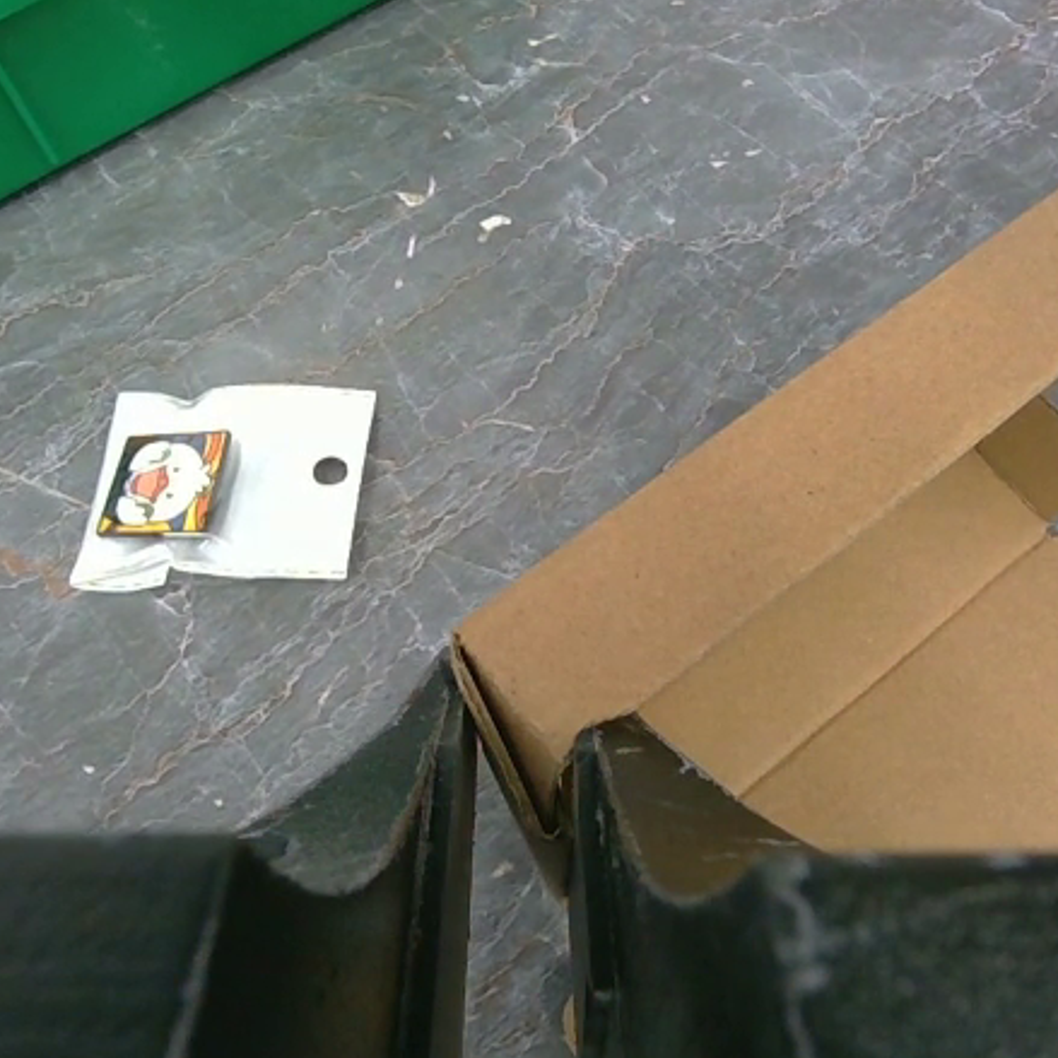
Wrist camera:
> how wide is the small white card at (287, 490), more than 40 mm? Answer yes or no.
Yes
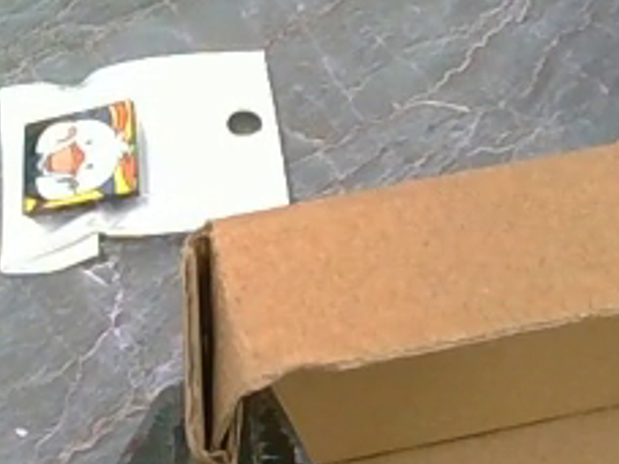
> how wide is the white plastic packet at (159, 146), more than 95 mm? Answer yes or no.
No
